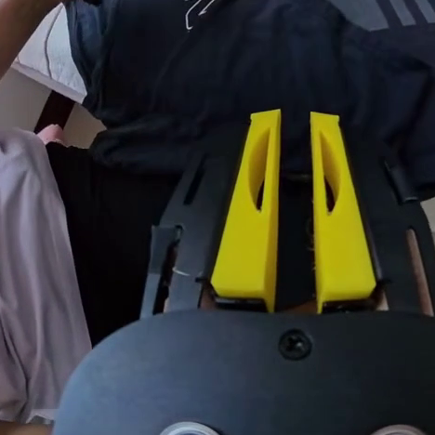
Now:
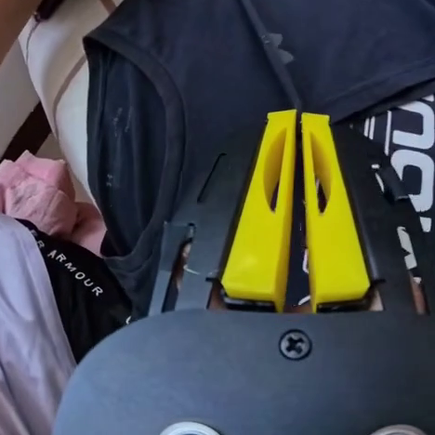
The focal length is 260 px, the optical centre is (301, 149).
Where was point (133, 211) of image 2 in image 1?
[96, 38]
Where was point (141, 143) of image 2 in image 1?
[98, 7]
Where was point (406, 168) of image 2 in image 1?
out of view
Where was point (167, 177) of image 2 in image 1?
[112, 7]
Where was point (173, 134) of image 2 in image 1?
out of view
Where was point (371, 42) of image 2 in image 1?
out of view
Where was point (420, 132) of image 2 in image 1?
out of view
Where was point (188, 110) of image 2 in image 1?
out of view
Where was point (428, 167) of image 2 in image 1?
out of view
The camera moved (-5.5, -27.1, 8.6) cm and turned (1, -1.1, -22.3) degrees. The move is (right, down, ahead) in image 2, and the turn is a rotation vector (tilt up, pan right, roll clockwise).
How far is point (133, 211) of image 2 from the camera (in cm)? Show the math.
In image 1: (96, 38)
Lens distortion: too large to triangulate
Depth by eye ≈ 17.2 cm
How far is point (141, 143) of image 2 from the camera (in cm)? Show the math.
In image 1: (98, 7)
Lens distortion: too large to triangulate
Depth by eye ≈ 17.7 cm
